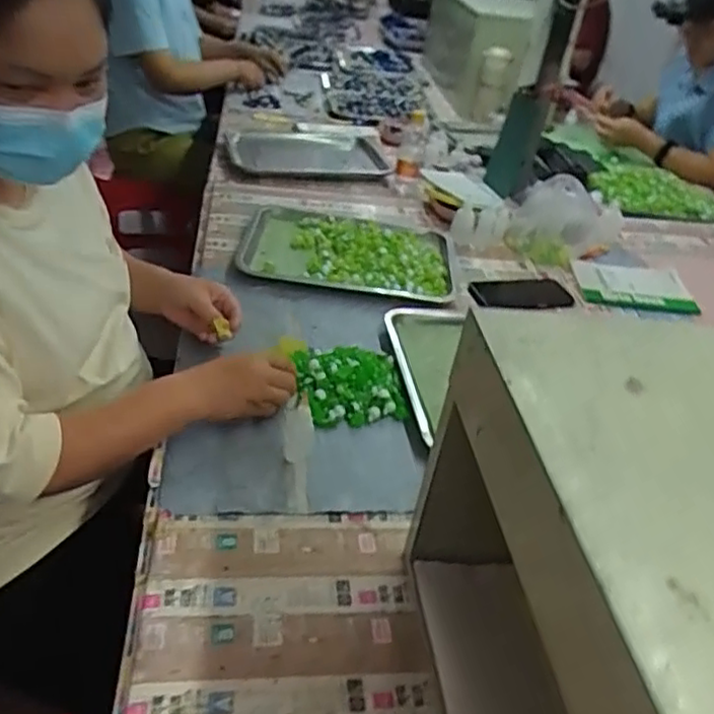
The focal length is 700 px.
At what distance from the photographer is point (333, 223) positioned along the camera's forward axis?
1.189 meters

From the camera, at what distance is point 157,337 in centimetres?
99.9

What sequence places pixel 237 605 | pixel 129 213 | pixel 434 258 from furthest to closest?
pixel 129 213
pixel 434 258
pixel 237 605

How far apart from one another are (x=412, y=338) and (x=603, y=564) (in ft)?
2.113

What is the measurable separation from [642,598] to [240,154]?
4.995 ft

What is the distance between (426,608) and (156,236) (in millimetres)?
1848

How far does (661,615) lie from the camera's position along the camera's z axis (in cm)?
31.4

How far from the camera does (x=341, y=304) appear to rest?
101.8cm

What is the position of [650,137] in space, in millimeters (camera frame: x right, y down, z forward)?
(779, -583, 1847)

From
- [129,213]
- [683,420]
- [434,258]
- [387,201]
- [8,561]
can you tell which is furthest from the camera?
[129,213]

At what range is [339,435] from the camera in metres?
0.796

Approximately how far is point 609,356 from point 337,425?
38.3cm

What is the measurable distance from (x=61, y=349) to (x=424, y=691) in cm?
47.8

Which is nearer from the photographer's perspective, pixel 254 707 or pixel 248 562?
pixel 254 707

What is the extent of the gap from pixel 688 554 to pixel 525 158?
3.638 ft

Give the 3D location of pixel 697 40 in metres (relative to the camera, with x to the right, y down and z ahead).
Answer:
(0.817, -0.761, 1.671)

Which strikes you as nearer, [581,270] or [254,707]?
[254,707]

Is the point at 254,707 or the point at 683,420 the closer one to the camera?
the point at 683,420

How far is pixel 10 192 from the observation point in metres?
0.670

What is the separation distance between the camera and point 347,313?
3.267 feet

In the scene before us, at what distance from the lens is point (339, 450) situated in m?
0.776

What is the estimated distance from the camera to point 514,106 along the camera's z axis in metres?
1.309

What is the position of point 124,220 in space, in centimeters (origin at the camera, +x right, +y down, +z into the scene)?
(-69.0, -40.5, 206.3)
